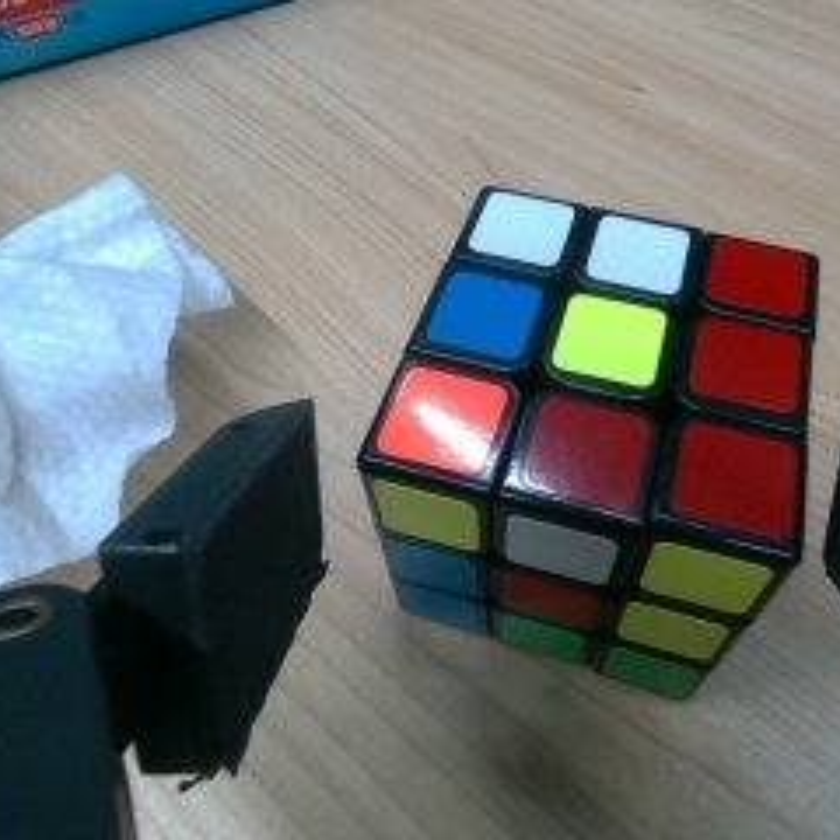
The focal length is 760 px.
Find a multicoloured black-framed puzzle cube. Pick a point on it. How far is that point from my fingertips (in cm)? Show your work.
Where the fingertips would meet: at (559, 478), depth ~ 11.2 cm
Multicoloured black-framed puzzle cube: at (579, 463), depth ~ 9.6 cm
Forward = object depth - fingertip depth = 9.6 - 11.2 = -1.6 cm
Right of the fingertips ~ 0.1 cm
Down from the fingertips ~ -0.3 cm
Distance = sqrt(forward**2 + right**2 + down**2) = sqrt((-1.6)**2 + 0.1**2 + (-0.3)**2) = 1.6 cm
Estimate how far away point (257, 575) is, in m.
0.078
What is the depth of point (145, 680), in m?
0.068
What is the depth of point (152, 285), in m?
0.138
